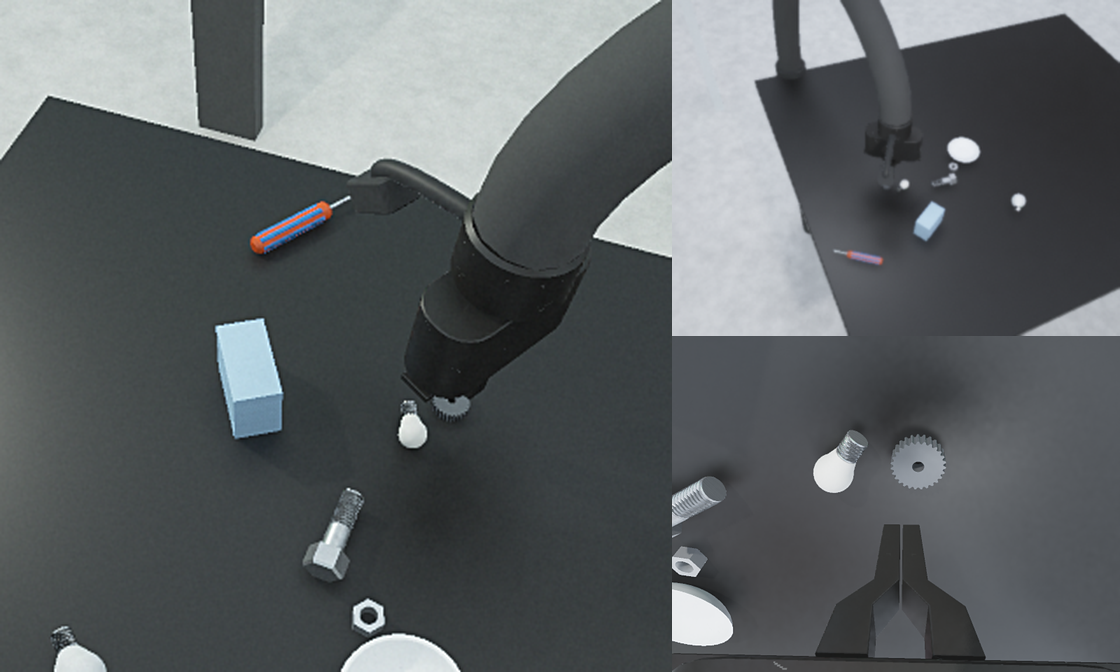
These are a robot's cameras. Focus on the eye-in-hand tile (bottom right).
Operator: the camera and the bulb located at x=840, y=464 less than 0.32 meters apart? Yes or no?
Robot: yes
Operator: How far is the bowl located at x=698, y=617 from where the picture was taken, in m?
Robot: 0.269 meters from the camera.
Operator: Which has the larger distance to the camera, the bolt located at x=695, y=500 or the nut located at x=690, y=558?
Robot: The nut is further away.
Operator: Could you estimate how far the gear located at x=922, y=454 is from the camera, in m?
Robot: The gear located at x=922, y=454 sits about 0.156 meters away.
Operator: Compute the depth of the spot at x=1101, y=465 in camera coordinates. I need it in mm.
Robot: Roughly 165 millimeters.
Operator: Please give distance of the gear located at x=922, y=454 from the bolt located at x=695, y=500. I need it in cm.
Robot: I get 12.4 centimeters.
